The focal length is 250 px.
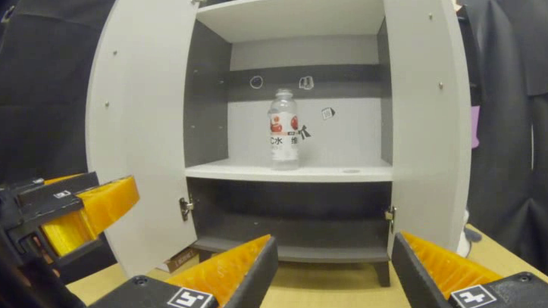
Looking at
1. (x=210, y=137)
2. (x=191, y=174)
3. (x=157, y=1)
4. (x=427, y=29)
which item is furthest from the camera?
(x=210, y=137)

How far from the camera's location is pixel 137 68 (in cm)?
36.3

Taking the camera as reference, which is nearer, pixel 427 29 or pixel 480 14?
pixel 427 29

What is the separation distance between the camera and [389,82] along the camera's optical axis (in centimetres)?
49.5

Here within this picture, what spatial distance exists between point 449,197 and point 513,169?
0.987 meters

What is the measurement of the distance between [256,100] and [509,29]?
1.222 meters

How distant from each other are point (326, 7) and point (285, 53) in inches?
9.92

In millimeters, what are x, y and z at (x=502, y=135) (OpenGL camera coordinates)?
(968, 83, -697)

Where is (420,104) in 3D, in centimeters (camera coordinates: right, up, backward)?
(19.9, 7.9, -28.4)

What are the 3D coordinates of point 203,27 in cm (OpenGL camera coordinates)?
(-21.0, 37.3, -55.2)

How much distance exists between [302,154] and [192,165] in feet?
1.082

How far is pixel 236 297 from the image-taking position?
0.285 ft

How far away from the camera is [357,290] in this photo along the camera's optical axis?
49.7 cm

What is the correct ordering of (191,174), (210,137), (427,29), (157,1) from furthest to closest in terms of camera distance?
(210,137) > (191,174) > (157,1) > (427,29)

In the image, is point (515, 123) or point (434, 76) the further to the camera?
point (515, 123)

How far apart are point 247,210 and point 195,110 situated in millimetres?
435

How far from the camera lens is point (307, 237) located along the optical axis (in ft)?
2.017

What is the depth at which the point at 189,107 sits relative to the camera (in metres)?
0.563

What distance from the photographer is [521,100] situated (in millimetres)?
615

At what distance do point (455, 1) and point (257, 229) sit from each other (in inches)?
55.51

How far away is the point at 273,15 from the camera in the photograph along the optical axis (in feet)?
1.725

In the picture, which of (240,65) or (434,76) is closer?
(434,76)

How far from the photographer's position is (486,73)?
697mm
